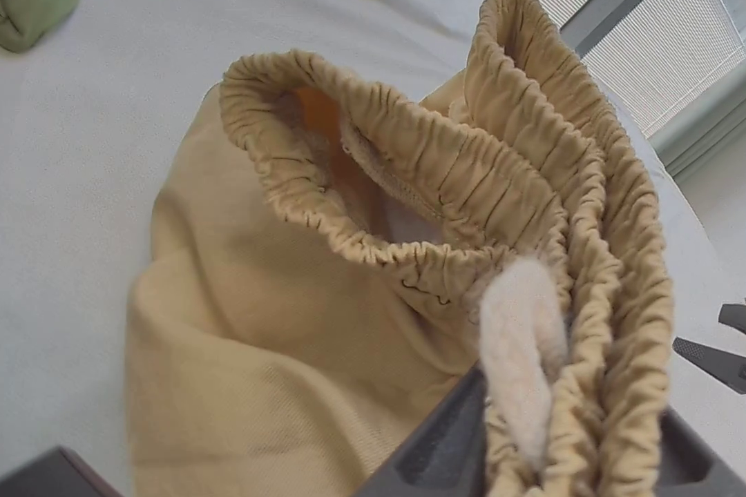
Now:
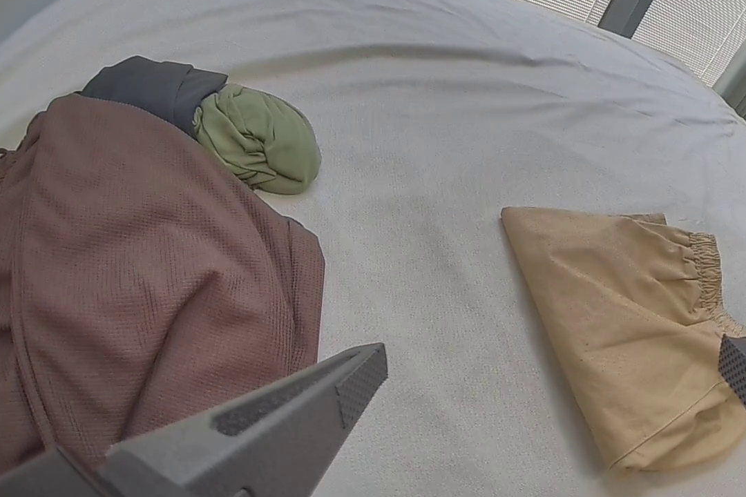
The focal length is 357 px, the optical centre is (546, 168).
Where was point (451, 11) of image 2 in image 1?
out of view
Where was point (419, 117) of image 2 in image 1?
[234, 20]
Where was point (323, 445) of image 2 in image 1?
on the gripper
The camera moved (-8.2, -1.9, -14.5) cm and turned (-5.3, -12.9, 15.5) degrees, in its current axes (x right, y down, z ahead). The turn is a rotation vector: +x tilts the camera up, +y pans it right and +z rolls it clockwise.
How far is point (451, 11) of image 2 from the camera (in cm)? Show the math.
Match in image 1: out of view, so can't triangulate
Depth: about 77.5 cm
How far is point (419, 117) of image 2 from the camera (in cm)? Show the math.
Match in image 1: (234, 20)
Lens distortion: too large to triangulate
Depth: about 42.5 cm
